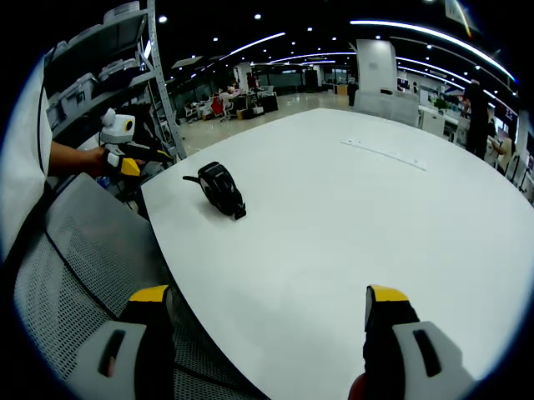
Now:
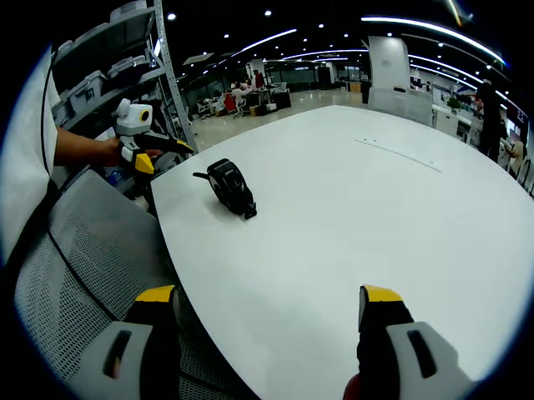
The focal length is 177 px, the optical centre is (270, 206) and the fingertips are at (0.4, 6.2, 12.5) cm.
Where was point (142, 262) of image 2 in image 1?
[136, 263]
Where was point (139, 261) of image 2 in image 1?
[134, 262]
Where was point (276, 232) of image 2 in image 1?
[265, 231]
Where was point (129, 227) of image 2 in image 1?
[122, 229]
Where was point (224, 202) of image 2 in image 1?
[215, 203]
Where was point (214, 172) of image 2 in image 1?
[205, 175]
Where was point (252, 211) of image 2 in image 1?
[241, 212]
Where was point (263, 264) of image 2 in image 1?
[254, 262]
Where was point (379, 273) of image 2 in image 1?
[373, 273]
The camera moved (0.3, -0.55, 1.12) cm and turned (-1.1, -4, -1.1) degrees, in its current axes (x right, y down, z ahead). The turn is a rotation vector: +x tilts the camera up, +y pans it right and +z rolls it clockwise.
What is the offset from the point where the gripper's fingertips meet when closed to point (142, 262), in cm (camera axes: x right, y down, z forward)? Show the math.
Match in image 1: (136, 263)
Lens distortion: too large to triangulate
Depth ≈ 20.4 cm
Right of the camera ≈ -19.2 cm
Down from the camera ≈ 8.5 cm
Offset = (right, down, depth) - fingertips = (-19.2, 8.5, 20.4) - (0.4, 6.2, 12.5) = (-19.6, 2.3, 7.9) cm
Would closing now pinch that exact spot? no
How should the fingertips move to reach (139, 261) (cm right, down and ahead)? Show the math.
Match in image 1: (134, 262)
Lens distortion: too large to triangulate
Depth ≈ 20.1 cm
Right of the camera ≈ -19.5 cm
Down from the camera ≈ 8.2 cm
Offset = (right, down, depth) - fingertips = (-19.5, 8.2, 20.1) - (0.4, 6.2, 12.5) = (-19.9, 2.0, 7.6) cm
Would closing now pinch that exact spot? no
